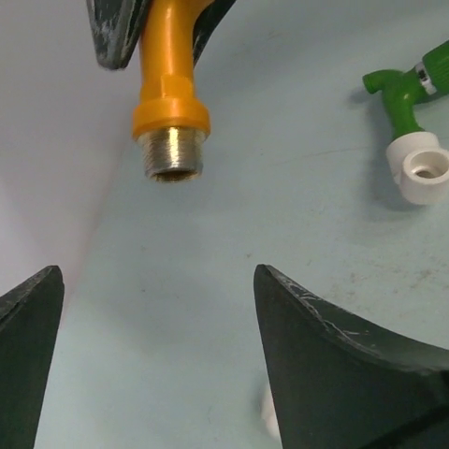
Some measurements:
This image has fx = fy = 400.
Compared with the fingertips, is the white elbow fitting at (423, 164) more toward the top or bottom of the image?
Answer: top
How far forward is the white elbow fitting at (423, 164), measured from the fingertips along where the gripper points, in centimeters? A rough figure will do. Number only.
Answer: 14
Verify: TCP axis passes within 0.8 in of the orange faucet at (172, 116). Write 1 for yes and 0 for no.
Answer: 0
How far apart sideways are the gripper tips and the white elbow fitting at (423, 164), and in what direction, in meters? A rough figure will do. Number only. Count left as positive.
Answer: -0.20
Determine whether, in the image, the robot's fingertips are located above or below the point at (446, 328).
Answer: above
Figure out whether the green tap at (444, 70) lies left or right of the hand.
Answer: right
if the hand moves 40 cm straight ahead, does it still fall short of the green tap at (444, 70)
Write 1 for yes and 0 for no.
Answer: 0
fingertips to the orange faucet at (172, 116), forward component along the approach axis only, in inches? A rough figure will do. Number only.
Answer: 1
